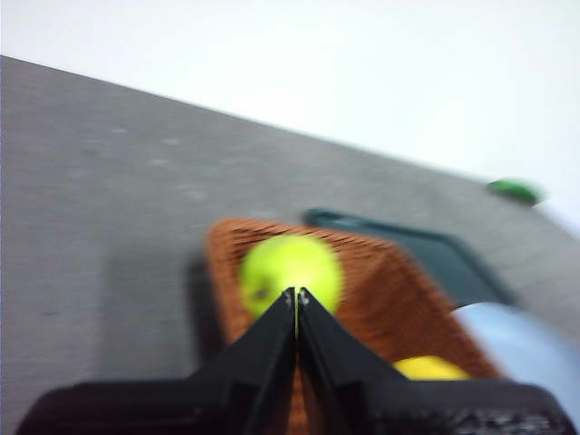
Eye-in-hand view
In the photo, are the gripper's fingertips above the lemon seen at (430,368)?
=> Yes.
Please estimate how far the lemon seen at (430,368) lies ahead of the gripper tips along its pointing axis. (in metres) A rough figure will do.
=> In the gripper's forward direction, the gap from the tips to the lemon seen at (430,368) measures 0.10 metres.
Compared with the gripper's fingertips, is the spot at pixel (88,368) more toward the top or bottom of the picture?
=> The spot at pixel (88,368) is closer to the bottom edge than the gripper's fingertips.
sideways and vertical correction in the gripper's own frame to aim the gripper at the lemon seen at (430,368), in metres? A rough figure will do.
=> The sideways and vertical offset from the gripper's axis to the lemon seen at (430,368) is 0.08 metres to the right and 0.11 metres down.
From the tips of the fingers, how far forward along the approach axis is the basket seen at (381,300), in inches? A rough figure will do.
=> Projected onto the approach axis, the distance from the fingertips to the basket seen at (381,300) comes to 8 inches.
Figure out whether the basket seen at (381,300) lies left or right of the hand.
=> Relative to my fingers, the basket seen at (381,300) is on my right.
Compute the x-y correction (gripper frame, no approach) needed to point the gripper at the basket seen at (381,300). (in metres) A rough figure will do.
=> To line the gripper up with the basket seen at (381,300) in its own frame, it should move 0.08 metres to the right and 0.13 metres down.
